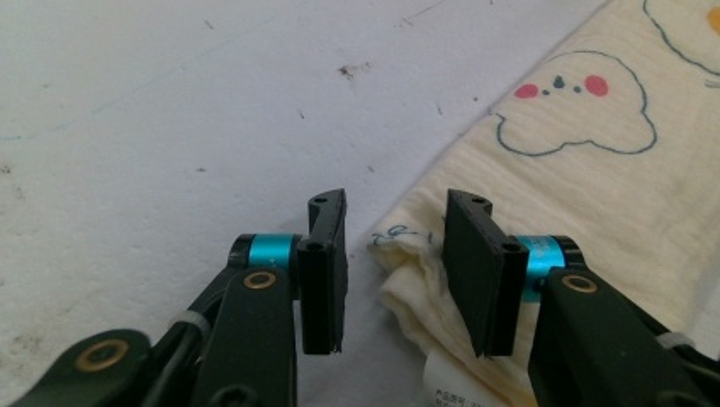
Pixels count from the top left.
Input: I want to know how far the care tag at [450, 377] is from point [352, 160].
[A] 7.3 cm [B] 3.5 cm
Output: [A]
Input: Is point [223, 53] nearer to the point the photo was taken from than the care tag at [450, 377]?
[A] No [B] Yes
Output: [A]
Input: how far away is point [466, 258] from the camera in this shot
[A] 5.7 cm [B] 8.4 cm [C] 12.5 cm
Output: [B]
Input: i need the depth for point [612, 87]
[A] 9.0 cm [B] 15.8 cm
Output: [B]
Input: How far from the camera would you say point [461, 151] is?
[A] 22.9 cm [B] 6.4 cm [C] 12.1 cm [D] 3.4 cm
Output: [C]
Input: Tell me the distance from the viewpoint to point [313, 177].
[A] 35.0 cm [B] 20.6 cm [C] 12.1 cm [D] 7.2 cm
Output: [C]
Input: Kindly provide the distance between point [223, 53] and point [612, 87].
[A] 7.7 cm [B] 1.8 cm [C] 16.2 cm [D] 3.7 cm
Output: [C]
Input: how much farther is point [352, 160] compared to point [374, 253]
[A] 6.6 cm [B] 2.8 cm [C] 4.3 cm [D] 10.2 cm
Output: [B]
